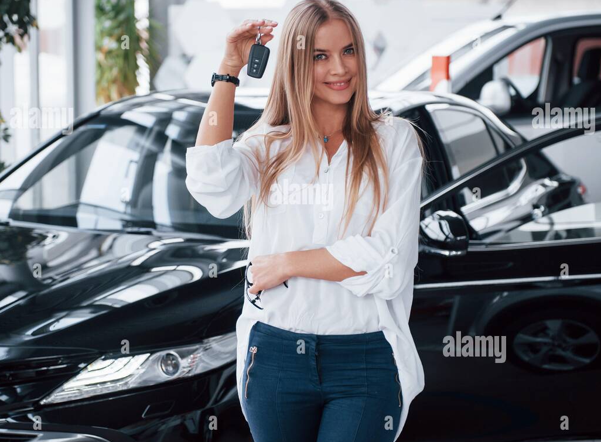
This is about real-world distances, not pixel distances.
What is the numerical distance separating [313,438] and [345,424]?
0.36ft

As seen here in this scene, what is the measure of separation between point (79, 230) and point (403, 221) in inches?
54.1

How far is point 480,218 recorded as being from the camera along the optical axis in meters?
2.80

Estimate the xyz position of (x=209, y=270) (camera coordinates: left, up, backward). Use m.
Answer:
(0.24, -0.13, -2.32)

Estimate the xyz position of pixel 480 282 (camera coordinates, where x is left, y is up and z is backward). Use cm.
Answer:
(-51, -17, -249)

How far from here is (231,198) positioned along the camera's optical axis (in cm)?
169

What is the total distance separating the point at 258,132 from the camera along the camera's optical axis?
179 centimetres

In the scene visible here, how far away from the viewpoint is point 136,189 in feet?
9.50

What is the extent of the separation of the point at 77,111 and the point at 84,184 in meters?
6.45

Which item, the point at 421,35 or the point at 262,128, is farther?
the point at 421,35

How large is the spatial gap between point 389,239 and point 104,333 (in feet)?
2.52

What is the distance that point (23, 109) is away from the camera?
715 centimetres

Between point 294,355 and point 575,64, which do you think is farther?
point 575,64

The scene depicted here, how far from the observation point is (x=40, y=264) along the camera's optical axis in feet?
7.82

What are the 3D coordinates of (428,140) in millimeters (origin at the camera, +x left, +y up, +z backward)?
(-447, 282, -3064)

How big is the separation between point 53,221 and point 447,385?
53.4 inches

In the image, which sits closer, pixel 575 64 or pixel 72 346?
pixel 72 346

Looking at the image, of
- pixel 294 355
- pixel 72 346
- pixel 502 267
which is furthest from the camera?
pixel 502 267

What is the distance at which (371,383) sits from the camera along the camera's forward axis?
5.44 feet

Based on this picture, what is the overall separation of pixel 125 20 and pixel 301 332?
885cm

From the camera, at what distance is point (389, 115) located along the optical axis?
180 cm

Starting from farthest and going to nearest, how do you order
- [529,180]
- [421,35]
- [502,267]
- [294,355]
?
[421,35], [529,180], [502,267], [294,355]

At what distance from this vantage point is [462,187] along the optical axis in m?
2.49
